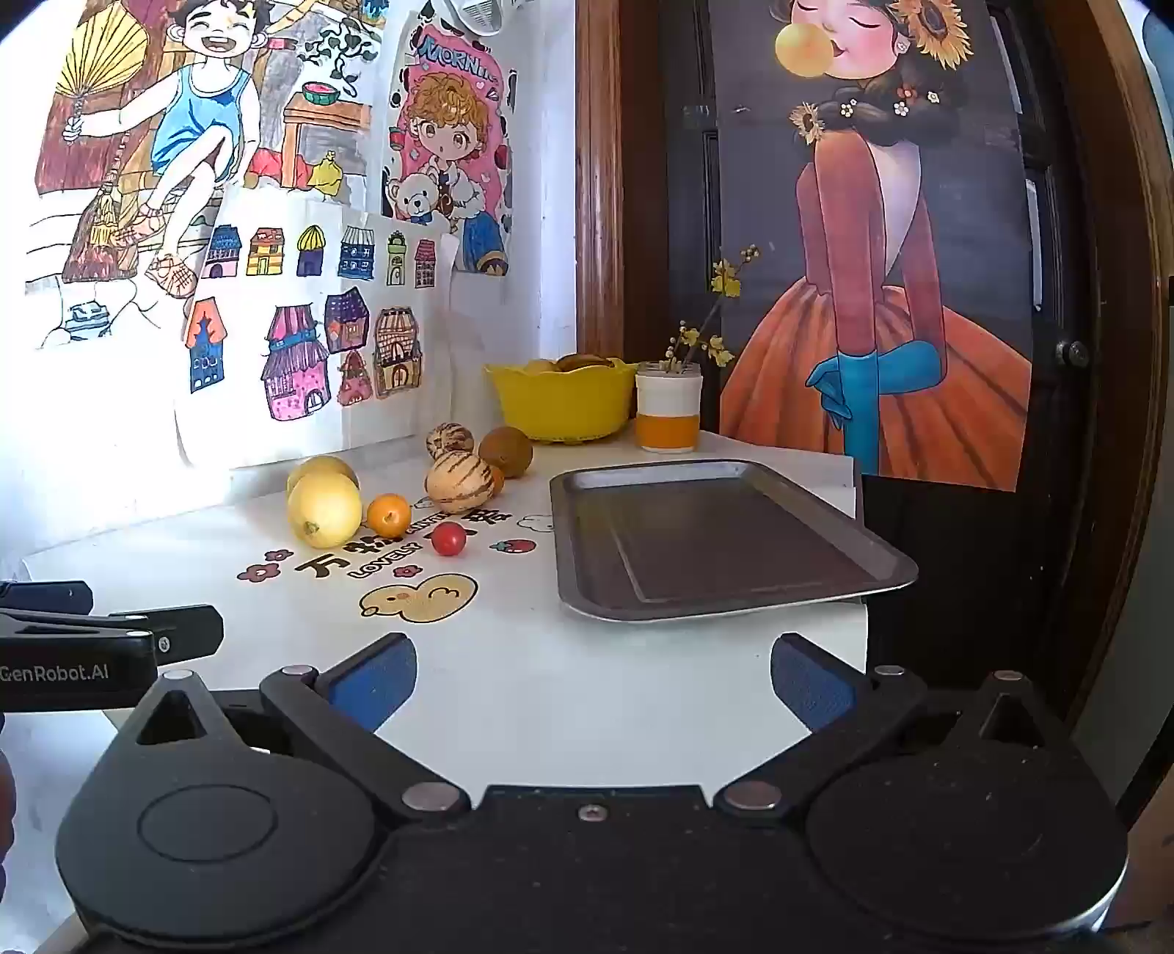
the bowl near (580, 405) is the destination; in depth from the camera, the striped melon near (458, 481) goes farther
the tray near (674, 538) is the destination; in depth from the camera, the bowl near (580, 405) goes closer
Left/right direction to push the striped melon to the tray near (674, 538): right.
